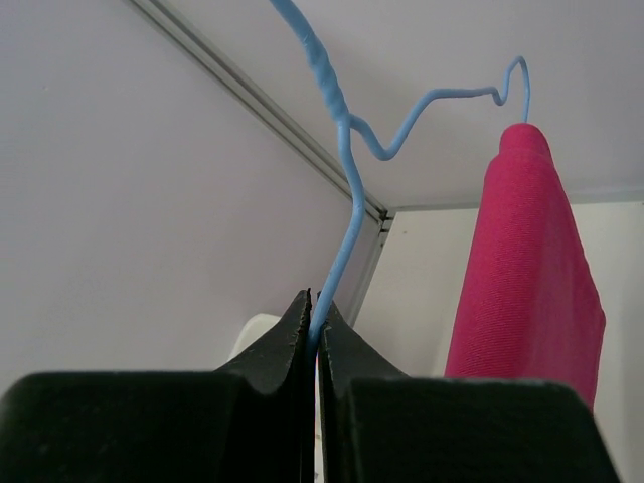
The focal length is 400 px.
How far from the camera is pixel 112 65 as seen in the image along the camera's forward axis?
0.523m

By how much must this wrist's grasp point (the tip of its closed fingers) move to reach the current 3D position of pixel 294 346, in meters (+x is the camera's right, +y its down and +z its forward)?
(-0.003, 0.004, -0.056)

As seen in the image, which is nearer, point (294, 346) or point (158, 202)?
point (294, 346)

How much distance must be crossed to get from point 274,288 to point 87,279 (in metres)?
0.300

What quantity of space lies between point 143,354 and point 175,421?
0.606m

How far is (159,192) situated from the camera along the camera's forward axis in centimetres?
57.2

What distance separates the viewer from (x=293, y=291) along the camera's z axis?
29.17 inches

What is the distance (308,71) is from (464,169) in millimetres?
285

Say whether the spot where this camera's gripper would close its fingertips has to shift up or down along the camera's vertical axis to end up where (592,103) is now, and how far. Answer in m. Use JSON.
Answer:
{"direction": "up", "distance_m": 0.178}

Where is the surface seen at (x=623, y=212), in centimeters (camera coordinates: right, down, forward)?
(39.9, -4.3, 51.6)

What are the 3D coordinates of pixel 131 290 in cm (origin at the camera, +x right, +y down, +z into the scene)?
(-26.9, 6.4, 55.3)

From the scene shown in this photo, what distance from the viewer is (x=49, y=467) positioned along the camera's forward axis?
0.029 metres

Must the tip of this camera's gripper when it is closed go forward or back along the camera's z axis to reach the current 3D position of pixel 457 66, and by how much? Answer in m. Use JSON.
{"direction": "forward", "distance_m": 0.310}

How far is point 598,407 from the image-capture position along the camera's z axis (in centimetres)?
43.2

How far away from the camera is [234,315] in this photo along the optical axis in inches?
26.10

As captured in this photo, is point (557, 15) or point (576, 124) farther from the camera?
point (576, 124)

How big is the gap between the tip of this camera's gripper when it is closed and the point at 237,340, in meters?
0.551

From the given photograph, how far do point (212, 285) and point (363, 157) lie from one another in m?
0.343

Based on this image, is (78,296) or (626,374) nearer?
(626,374)

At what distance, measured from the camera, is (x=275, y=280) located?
0.712m

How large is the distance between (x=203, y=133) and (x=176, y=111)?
0.165ft

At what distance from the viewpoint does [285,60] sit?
55.9cm

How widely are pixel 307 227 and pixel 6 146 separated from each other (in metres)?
0.462

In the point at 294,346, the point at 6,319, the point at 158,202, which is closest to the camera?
the point at 294,346

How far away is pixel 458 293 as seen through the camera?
622 millimetres

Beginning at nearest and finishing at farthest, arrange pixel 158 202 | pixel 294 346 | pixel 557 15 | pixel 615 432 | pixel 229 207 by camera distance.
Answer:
pixel 294 346, pixel 557 15, pixel 615 432, pixel 158 202, pixel 229 207

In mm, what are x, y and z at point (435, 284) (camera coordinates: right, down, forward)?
(189, 66, 659)
